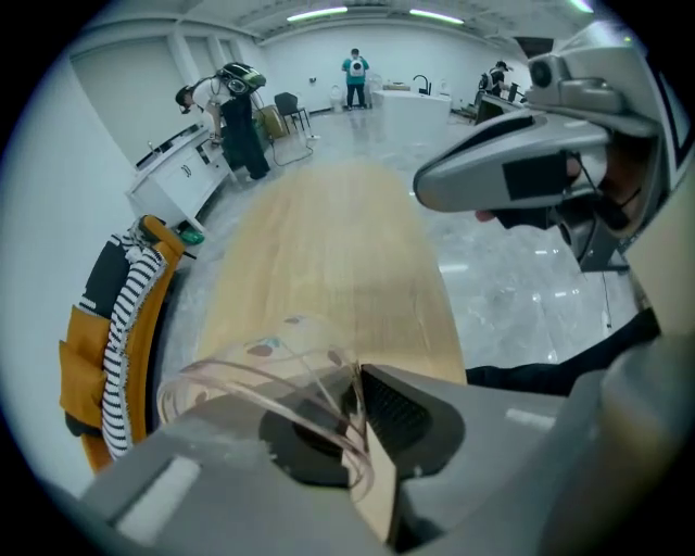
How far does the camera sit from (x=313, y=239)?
34.8 cm

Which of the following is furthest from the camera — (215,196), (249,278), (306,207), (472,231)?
(215,196)

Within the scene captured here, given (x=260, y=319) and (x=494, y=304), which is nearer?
(x=260, y=319)

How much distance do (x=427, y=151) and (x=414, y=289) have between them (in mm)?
2054

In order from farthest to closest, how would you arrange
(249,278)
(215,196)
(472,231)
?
(215,196) → (472,231) → (249,278)

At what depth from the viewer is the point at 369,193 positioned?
41.0 centimetres

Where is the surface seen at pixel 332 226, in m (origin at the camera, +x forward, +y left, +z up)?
(0.361, 0.046, 0.130)

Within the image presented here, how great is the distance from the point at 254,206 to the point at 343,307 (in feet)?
1.457

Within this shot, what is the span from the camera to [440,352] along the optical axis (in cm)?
22.4

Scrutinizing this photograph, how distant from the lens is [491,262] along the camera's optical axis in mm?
783

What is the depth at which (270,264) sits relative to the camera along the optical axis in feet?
1.080

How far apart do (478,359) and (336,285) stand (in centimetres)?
73.4

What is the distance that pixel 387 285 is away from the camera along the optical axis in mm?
283

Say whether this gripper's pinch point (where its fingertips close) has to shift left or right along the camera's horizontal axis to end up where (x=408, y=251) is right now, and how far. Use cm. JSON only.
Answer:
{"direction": "right", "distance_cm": 10.2}

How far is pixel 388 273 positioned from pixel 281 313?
0.671 feet

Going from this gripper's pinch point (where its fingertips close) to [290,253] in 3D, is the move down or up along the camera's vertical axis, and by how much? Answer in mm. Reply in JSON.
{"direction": "up", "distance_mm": 117}

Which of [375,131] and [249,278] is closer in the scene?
[249,278]

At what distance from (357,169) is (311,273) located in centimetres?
41.0

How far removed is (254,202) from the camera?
1.505 ft

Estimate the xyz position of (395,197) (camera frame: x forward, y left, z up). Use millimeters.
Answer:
(397, -112, 227)

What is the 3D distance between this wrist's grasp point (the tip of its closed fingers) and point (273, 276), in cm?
27.5

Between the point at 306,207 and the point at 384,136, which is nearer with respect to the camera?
the point at 306,207

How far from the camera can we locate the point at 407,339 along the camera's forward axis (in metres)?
0.238

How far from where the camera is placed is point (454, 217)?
0.956 metres

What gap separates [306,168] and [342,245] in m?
0.424

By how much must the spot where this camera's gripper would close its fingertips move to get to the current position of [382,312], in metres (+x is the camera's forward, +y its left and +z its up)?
(0.152, -0.040, 0.006)

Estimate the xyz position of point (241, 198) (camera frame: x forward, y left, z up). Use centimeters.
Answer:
(137.3, 113.3, 86.6)
